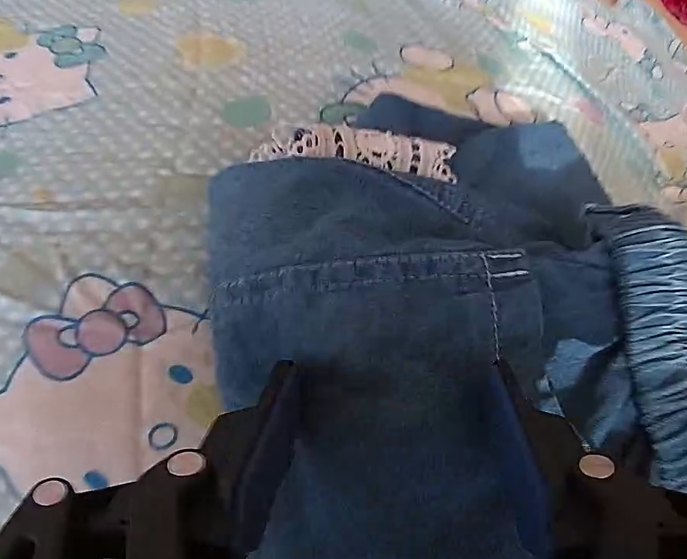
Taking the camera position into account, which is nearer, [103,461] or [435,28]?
[103,461]

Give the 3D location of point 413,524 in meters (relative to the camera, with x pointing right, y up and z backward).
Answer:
(0.015, -0.058, -0.102)

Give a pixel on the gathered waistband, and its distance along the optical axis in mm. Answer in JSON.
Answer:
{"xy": [669, 340], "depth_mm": 114}

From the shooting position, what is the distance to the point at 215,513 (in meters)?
0.07

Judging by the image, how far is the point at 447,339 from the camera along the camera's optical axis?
11.6 cm

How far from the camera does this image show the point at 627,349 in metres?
0.12

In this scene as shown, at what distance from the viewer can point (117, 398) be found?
12.4 cm

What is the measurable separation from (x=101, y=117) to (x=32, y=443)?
0.13 m

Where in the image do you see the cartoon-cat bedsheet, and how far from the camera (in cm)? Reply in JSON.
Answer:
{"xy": [5, 155], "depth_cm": 14.8}

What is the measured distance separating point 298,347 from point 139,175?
9.7 cm

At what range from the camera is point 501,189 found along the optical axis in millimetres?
178

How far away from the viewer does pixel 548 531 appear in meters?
0.06

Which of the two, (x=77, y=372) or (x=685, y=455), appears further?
(x=77, y=372)

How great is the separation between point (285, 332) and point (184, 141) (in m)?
0.10

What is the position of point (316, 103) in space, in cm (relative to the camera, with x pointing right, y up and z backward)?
(-1.3, 8.0, -20.7)

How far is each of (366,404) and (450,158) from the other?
0.339ft

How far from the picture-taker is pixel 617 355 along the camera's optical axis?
123mm

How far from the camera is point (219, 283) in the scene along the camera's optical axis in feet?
0.42

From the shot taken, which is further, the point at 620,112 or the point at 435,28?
the point at 620,112
